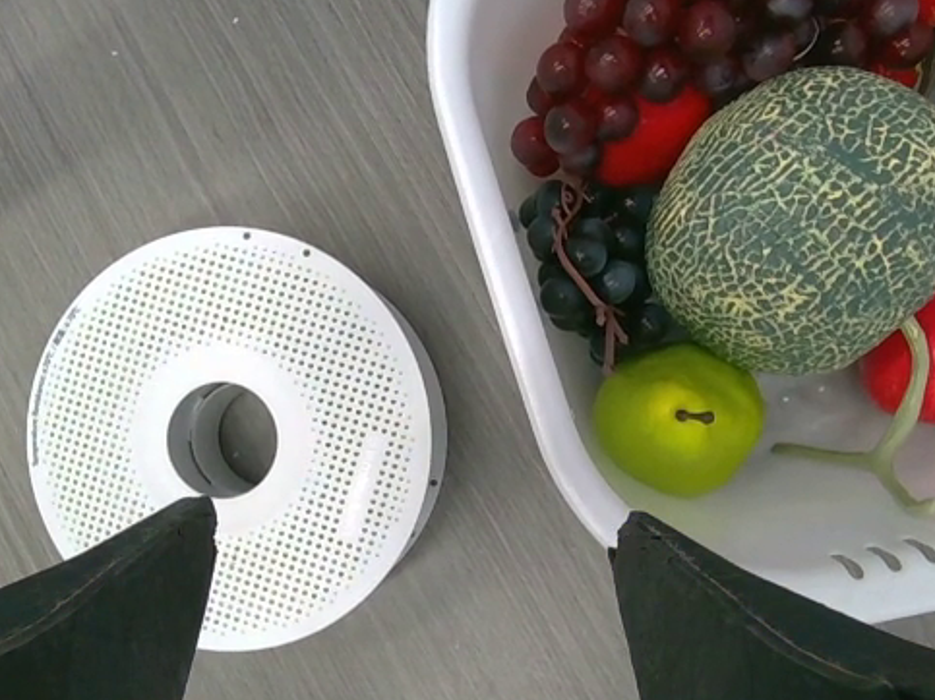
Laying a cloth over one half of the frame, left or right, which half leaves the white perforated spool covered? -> left
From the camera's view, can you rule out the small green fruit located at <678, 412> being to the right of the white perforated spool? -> no
